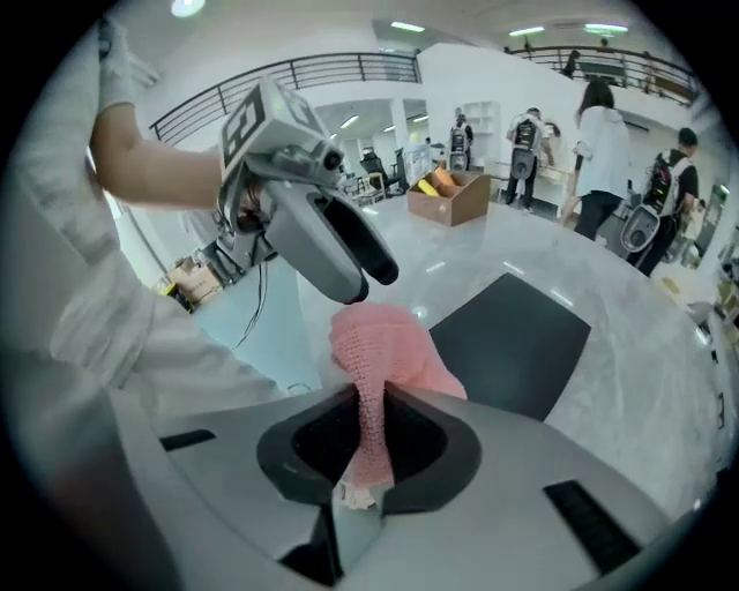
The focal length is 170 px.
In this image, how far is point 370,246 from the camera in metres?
0.165

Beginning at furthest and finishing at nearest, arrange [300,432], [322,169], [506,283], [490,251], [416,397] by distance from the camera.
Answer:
1. [490,251]
2. [506,283]
3. [322,169]
4. [416,397]
5. [300,432]

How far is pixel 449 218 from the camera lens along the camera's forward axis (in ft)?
1.350

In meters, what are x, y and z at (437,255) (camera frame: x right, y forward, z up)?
(0.130, 0.337, 0.083)

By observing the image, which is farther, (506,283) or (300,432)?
(506,283)

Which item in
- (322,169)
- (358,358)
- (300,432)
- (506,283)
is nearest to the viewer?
(300,432)

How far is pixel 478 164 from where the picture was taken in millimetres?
2828

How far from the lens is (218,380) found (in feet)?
0.678

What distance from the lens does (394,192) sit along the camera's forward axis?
11.391 feet

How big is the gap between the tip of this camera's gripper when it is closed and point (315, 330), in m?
0.170

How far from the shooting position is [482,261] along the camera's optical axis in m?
0.295

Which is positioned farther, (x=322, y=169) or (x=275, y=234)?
(x=322, y=169)

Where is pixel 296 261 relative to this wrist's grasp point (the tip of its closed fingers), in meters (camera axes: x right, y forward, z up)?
(-0.045, 0.004, 0.077)

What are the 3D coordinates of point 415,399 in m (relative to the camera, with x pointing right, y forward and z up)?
(0.021, 0.078, -0.052)

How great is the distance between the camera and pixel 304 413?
0.062 m

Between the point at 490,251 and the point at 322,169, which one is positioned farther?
the point at 490,251

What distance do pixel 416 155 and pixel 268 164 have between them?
0.616m

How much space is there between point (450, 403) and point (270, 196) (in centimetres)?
16.3

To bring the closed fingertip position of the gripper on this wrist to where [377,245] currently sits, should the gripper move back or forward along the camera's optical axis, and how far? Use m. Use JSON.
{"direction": "forward", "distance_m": 0.056}

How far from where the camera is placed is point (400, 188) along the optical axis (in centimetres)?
351.6

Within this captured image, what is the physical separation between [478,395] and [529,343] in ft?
0.298

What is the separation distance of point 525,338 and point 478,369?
0.245 feet

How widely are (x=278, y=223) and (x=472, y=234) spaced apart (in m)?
0.418

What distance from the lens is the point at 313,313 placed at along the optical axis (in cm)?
28.7

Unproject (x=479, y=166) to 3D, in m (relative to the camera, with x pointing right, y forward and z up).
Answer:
(2.267, 2.839, 2.757)

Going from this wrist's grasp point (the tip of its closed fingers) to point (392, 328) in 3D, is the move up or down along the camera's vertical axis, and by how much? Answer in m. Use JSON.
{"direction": "up", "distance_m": 0.030}

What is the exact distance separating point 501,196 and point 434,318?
13.272 feet
